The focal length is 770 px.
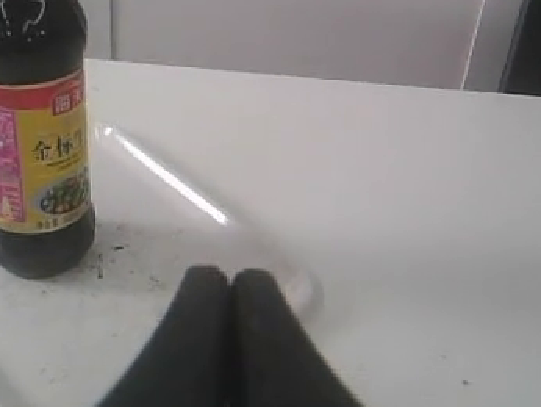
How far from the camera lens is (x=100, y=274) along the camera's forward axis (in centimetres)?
46.9

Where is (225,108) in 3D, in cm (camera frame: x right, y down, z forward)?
(-3.8, -8.1, 65.4)

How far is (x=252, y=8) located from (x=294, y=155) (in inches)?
20.97

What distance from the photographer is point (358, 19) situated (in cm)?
107.9

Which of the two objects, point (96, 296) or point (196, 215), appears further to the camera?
point (196, 215)

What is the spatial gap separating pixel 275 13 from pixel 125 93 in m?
0.47

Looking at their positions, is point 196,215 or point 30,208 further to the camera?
point 196,215

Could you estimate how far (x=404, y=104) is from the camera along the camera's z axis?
27.11 inches

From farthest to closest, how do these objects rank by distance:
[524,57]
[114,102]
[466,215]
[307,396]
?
[524,57]
[114,102]
[466,215]
[307,396]

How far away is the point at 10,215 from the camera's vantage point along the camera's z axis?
0.43m

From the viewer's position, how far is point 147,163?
1.850ft

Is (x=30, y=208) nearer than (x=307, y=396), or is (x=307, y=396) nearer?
(x=307, y=396)

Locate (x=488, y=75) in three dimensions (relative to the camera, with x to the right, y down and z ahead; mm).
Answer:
(318, -187, 1134)

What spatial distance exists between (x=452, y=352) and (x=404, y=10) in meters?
0.72

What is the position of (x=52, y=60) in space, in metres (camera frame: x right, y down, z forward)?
(-0.110, -0.072, 0.380)

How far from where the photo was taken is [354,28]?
1087mm

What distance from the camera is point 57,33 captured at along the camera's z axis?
14.83 inches

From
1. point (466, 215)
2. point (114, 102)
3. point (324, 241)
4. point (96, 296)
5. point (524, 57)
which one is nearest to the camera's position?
point (96, 296)

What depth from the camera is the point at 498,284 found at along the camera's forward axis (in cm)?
50.0

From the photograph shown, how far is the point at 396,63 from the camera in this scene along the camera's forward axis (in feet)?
3.68

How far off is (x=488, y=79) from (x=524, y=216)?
0.62m

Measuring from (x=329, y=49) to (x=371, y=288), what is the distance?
679 millimetres
